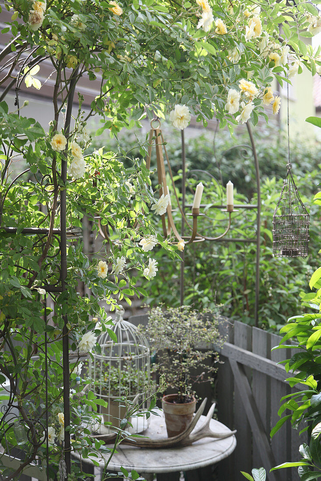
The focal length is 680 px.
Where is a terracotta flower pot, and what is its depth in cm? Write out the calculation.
Pixel: (177, 414)
Edge pixels: (176, 435), (177, 394)
Span in pixels = sqrt((177 - 176)**2 + (435 - 394)**2) = 41 px
True span ~ 15.1 cm
Distance = focal length * true span / span in pixels = 680 * 15.1 / 41 = 250.4 cm
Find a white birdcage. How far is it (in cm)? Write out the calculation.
Pixel: (122, 373)
Edge pixels: (121, 308), (127, 430)
Span in pixels = sqrt((127 - 121)**2 + (430 - 308)**2) = 122 px
True span ~ 46.6 cm
Distance = focal length * true span / span in pixels = 680 * 46.6 / 122 = 259.7 cm
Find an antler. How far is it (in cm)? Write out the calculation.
Pixel: (180, 437)
Edge pixels: (95, 437), (234, 430)
Span in pixels = sqrt((234 - 95)**2 + (437 - 430)**2) = 139 px
True span ~ 51.1 cm
Distance = focal length * true span / span in pixels = 680 * 51.1 / 139 = 250.0 cm
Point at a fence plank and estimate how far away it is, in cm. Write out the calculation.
Pixel: (260, 388)
Edge pixels: (260, 329), (267, 471)
Span in pixels = sqrt((267 - 260)**2 + (471 - 329)**2) = 142 px
True span ~ 59.0 cm
Distance = focal length * true span / span in pixels = 680 * 59.0 / 142 = 282.5 cm
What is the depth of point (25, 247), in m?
1.787
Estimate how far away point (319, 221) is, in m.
3.504
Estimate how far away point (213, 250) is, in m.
3.562
